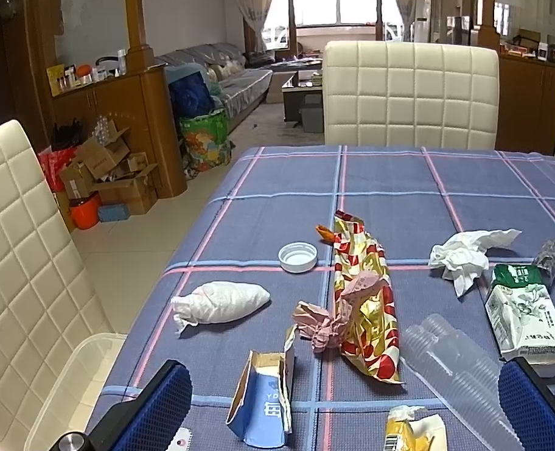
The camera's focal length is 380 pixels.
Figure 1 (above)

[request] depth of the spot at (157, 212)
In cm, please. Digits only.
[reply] 232.8
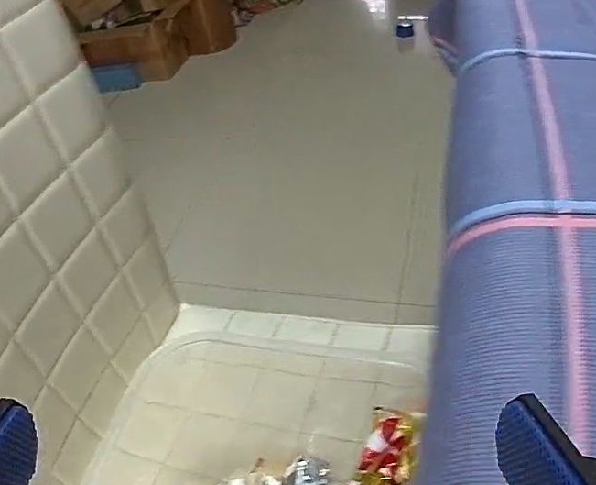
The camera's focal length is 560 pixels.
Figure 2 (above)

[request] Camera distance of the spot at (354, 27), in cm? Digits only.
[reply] 224.2
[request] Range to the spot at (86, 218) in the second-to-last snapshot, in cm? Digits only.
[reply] 227.8
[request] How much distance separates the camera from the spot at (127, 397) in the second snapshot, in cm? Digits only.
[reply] 55.0
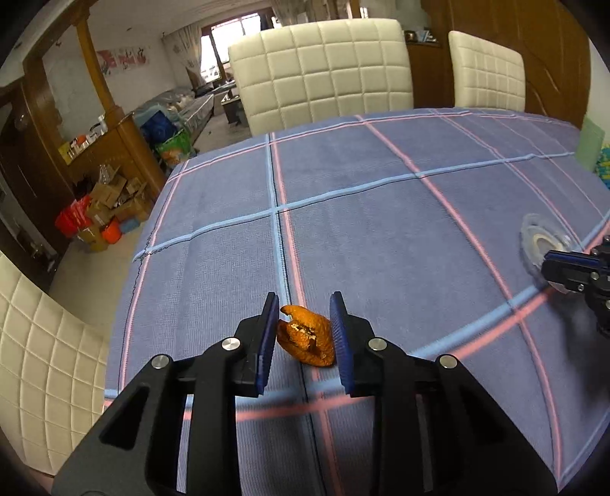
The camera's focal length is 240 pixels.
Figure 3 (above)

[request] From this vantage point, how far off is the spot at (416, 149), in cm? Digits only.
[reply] 25.7
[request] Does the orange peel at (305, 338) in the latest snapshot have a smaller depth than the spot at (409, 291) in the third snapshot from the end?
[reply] yes
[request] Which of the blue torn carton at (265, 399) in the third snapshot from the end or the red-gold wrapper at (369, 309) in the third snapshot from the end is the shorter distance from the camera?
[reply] blue torn carton
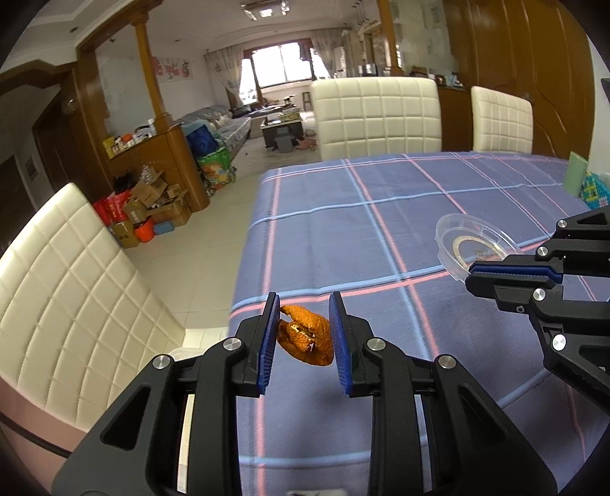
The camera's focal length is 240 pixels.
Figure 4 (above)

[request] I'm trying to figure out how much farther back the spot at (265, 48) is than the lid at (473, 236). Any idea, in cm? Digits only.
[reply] 396.3
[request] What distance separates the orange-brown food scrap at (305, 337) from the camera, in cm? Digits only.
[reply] 11.4
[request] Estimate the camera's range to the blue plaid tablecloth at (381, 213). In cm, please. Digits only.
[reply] 34.5
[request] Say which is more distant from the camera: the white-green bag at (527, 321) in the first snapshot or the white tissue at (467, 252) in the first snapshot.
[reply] white tissue
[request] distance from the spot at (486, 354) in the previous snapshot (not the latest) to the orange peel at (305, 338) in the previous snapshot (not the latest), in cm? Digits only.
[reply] 11.6
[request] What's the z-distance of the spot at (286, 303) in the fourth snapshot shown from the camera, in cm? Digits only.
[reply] 24.8
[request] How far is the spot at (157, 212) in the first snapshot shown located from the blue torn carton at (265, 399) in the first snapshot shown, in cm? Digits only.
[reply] 221.8
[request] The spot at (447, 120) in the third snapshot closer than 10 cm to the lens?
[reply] no
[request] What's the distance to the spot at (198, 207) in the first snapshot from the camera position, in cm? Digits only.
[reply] 230.7
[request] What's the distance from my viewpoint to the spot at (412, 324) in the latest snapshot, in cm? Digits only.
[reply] 20.1
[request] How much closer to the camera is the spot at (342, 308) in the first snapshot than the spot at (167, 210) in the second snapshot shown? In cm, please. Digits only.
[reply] 124.5
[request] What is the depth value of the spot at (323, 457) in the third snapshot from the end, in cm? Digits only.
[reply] 47.0
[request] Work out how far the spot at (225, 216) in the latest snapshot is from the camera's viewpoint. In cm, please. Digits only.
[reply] 197.1
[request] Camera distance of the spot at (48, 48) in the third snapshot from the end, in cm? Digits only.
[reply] 39.2
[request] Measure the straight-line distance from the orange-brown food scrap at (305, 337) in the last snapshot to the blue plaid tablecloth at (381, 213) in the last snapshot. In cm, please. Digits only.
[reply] 27.7
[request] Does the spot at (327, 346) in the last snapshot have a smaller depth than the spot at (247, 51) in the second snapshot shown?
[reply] yes
